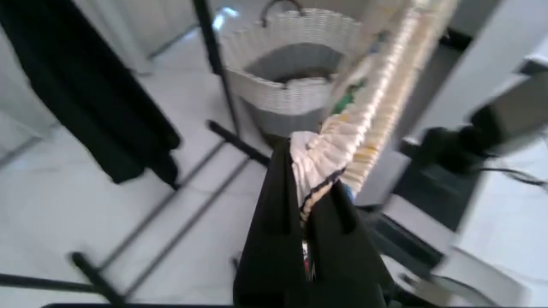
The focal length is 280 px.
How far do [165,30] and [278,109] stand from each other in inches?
38.91

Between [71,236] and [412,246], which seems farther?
[71,236]

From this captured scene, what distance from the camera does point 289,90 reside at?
31.46 inches

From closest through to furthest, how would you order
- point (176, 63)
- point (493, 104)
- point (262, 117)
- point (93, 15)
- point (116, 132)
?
point (493, 104)
point (116, 132)
point (262, 117)
point (93, 15)
point (176, 63)

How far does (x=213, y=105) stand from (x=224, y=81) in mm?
489

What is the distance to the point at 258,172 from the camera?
3.776ft

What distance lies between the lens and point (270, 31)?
3.155 ft

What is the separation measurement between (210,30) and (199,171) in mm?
617

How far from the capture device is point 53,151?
1.229 m

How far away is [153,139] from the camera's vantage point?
2.198ft

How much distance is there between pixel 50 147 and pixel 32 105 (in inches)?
7.51

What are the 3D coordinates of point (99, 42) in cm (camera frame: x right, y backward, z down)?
(-29.1, -46.9, -19.1)

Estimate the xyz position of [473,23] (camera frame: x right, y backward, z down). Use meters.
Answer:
(0.984, -1.353, -0.643)

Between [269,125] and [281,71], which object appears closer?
[269,125]

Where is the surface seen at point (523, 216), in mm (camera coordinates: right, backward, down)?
(923, -1015, 225)

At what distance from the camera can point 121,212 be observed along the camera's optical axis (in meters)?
1.081

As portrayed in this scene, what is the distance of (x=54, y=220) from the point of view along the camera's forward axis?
42.32 inches

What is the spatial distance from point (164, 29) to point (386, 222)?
1463 mm

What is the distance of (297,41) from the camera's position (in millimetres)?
1040

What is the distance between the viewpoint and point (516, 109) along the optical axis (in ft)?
1.420

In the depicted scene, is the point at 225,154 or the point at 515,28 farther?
the point at 225,154

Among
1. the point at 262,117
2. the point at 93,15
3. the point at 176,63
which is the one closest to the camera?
the point at 262,117

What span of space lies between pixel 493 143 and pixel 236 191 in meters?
0.838
